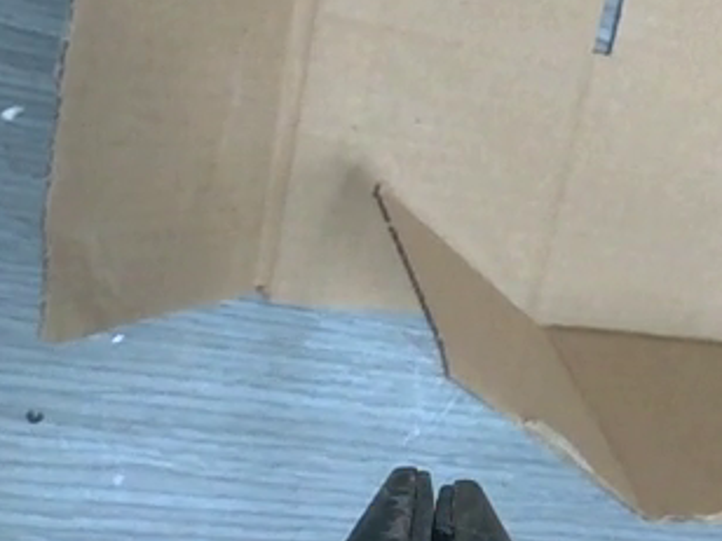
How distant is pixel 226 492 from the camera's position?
216mm

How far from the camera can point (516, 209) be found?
0.218m

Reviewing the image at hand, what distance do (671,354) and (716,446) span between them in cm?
3.1

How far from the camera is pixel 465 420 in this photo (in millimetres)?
228

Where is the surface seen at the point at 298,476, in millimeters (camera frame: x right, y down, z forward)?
(-13, 45, 220)

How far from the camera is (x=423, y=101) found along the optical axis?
206mm

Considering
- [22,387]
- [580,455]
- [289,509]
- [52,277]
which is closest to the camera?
[52,277]

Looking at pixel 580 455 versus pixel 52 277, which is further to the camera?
pixel 580 455

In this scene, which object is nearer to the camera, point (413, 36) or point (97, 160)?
point (97, 160)

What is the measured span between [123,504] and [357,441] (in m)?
0.051

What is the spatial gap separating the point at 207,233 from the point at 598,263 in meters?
0.091

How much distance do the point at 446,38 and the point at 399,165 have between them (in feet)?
0.086

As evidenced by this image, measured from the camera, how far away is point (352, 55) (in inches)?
7.87

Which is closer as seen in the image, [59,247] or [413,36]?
[59,247]

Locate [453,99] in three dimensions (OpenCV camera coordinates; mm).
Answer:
(19, -34, 208)

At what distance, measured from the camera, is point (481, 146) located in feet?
0.696

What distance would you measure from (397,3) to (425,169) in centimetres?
3.3

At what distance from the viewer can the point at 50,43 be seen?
0.185 meters

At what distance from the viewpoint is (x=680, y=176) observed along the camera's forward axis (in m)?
0.227

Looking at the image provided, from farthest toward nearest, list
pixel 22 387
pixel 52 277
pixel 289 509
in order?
pixel 289 509 → pixel 22 387 → pixel 52 277

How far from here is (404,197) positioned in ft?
0.689

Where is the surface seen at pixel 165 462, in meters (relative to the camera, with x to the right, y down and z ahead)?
(-0.040, 0.040, 0.211)

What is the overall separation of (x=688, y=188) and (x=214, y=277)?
0.360 ft
